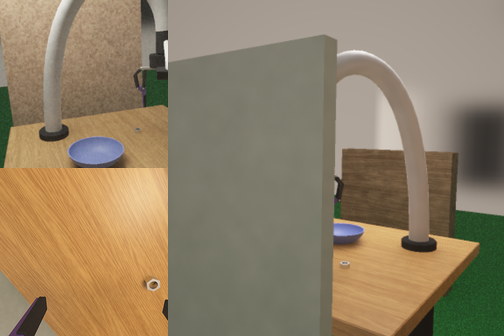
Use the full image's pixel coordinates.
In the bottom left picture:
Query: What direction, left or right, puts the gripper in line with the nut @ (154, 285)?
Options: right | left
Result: right
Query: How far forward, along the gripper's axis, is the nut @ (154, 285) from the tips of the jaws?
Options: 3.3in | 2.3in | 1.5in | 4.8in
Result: 3.3in
